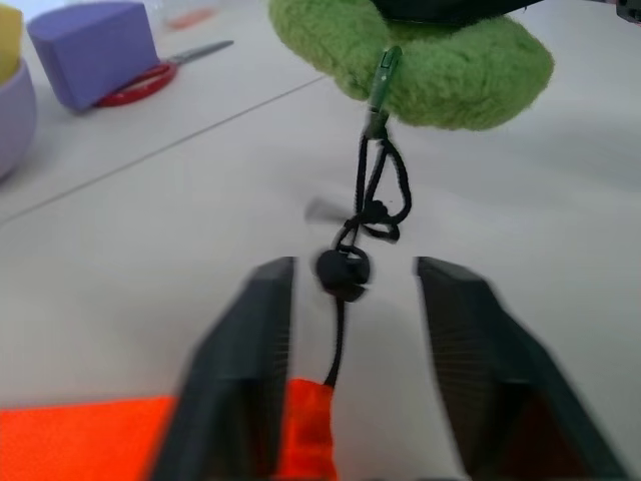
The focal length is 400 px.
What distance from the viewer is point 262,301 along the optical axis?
0.260 feet

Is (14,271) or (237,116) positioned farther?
(237,116)

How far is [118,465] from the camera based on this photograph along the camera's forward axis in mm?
122

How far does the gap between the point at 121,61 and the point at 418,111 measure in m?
0.31

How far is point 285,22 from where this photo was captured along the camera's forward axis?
11.5cm

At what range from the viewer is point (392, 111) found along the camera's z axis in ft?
0.35

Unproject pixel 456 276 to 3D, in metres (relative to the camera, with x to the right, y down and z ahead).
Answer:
(0.031, 0.008, 0.091)

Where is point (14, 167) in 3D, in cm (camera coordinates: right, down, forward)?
(-20.4, -5.0, 26.0)

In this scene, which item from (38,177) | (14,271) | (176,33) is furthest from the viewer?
(176,33)

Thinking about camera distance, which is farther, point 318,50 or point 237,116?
point 237,116

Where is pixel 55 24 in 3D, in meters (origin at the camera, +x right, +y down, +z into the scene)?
(-0.197, -0.162, 0.289)

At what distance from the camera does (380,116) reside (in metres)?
0.11

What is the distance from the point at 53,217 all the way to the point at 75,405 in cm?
12.7

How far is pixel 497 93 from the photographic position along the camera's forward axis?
3.90 inches

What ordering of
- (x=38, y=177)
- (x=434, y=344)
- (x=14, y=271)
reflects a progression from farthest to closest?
(x=38, y=177)
(x=14, y=271)
(x=434, y=344)

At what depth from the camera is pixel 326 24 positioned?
108 millimetres

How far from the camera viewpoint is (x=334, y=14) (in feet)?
0.35

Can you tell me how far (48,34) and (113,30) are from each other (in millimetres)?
50

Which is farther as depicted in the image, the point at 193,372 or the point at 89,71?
the point at 89,71

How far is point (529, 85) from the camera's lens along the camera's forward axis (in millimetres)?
101

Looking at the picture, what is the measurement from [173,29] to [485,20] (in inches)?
18.63

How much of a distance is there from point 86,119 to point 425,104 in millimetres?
306

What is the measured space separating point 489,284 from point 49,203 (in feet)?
0.82
